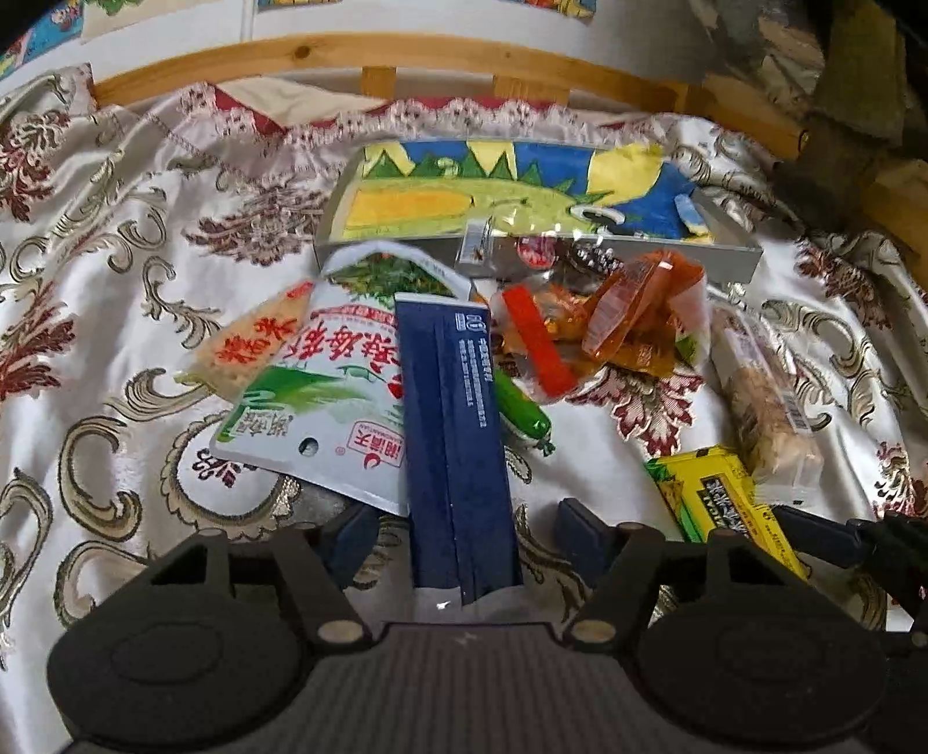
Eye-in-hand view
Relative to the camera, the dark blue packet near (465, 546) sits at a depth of 13.4 centimetres.
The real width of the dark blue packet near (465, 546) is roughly 3.6 centimetres.
